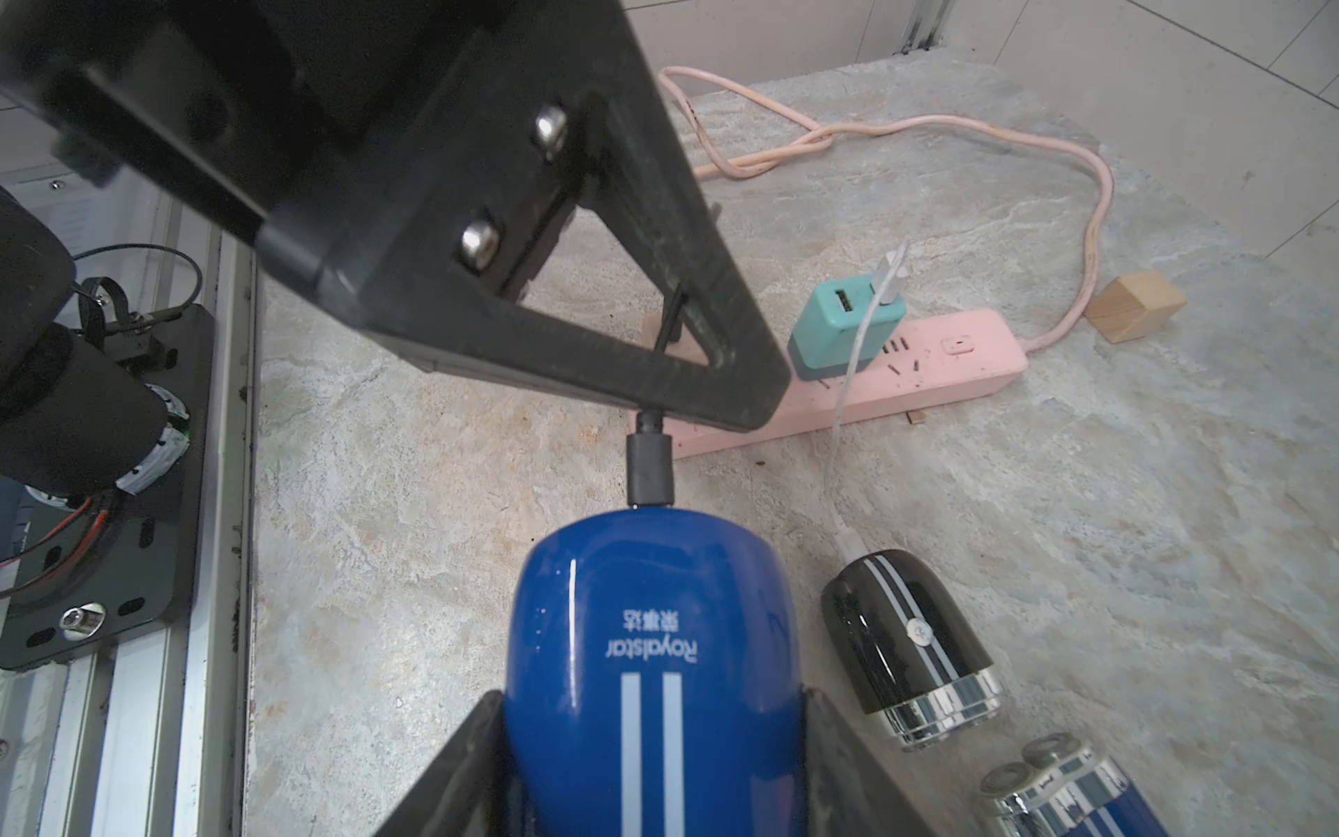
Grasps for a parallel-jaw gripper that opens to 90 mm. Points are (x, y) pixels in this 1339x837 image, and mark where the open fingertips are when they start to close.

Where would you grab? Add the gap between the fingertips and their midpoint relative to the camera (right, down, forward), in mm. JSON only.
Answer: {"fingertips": [[855, 545], [942, 763]], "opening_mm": 87, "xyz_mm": [112, 85, 213]}

